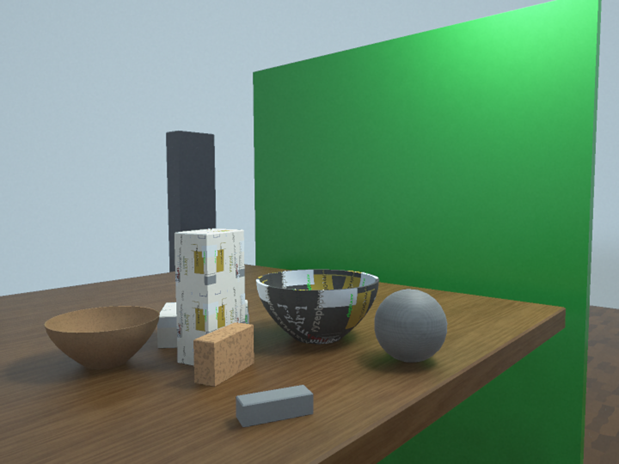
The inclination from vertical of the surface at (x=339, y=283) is 16°.
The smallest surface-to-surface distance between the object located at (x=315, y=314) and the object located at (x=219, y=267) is 2.4 centimeters.
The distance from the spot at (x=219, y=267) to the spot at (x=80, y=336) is 12.8 centimeters.
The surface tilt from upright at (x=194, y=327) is 0°.
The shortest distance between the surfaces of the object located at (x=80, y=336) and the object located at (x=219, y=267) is 1.8 centimeters.
